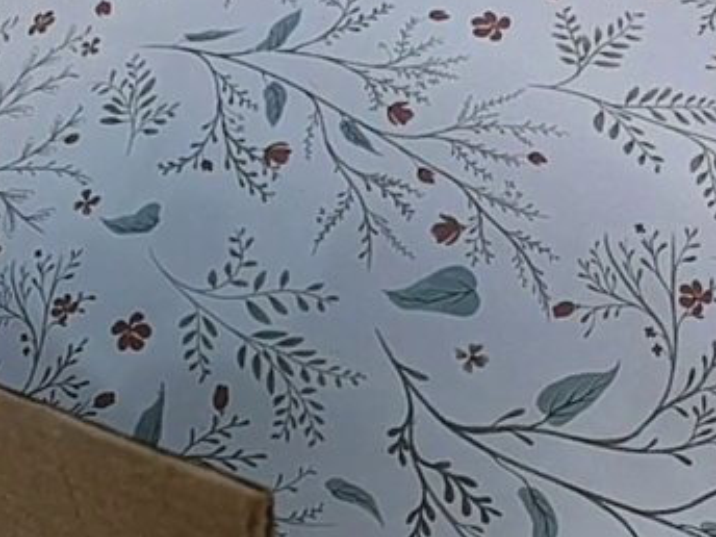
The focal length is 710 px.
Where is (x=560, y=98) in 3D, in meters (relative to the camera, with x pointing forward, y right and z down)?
(0.280, 0.084, -0.070)

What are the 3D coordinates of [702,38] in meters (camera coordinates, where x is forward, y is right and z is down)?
(0.281, 0.153, -0.103)

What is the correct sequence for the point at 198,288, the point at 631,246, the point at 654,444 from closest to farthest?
the point at 654,444
the point at 631,246
the point at 198,288

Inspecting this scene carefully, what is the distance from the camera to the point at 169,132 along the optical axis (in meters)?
0.304

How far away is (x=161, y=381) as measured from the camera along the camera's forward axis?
26.2 centimetres

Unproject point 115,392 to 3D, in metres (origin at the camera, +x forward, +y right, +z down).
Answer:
(0.264, -0.095, 0.048)

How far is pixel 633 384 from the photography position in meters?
0.236

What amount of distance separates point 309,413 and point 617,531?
11.6cm

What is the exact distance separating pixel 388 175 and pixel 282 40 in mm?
88

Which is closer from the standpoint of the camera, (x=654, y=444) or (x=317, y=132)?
(x=654, y=444)

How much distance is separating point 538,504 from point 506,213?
4.19 inches

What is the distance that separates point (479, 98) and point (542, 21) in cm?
5.1

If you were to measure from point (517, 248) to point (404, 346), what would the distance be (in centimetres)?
5.6

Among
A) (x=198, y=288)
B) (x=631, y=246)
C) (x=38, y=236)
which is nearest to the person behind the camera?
(x=631, y=246)

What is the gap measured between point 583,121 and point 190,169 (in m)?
0.164

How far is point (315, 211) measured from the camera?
27.8 centimetres

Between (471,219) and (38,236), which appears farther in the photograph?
(38,236)

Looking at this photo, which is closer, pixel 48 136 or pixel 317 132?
pixel 317 132

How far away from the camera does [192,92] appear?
31.0cm

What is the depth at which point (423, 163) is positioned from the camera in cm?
27.8

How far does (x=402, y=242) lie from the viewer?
0.268m

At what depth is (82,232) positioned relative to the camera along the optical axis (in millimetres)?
293

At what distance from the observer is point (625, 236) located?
255 mm
